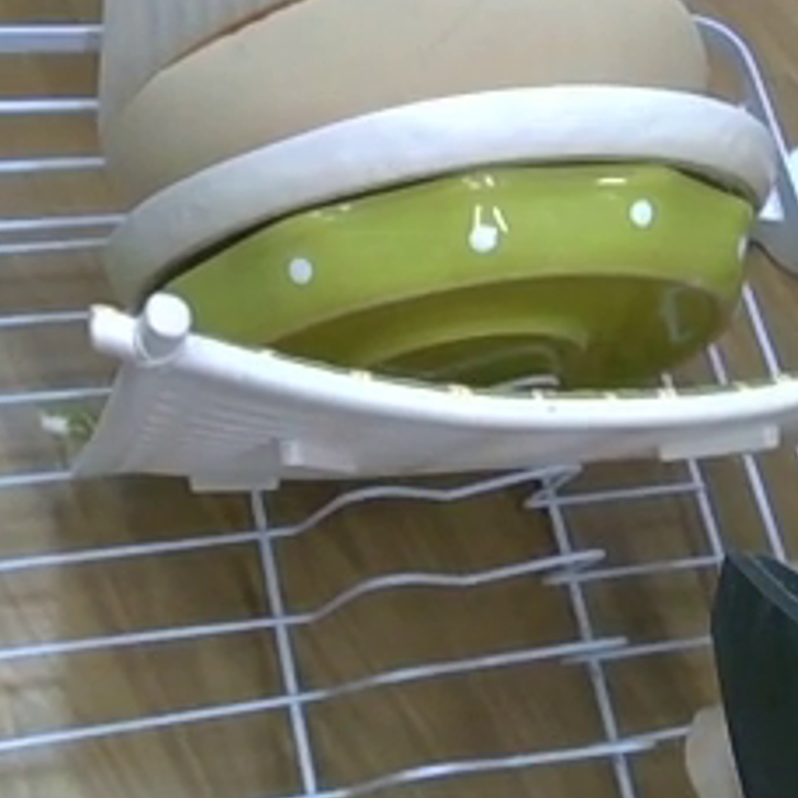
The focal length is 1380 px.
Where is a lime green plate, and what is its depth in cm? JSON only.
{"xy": [579, 278], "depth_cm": 36.3}
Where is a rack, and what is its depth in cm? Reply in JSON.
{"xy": [288, 761], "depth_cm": 46.6}
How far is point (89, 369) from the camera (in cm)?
51.1
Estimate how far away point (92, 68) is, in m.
0.576
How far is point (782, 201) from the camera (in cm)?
59.5
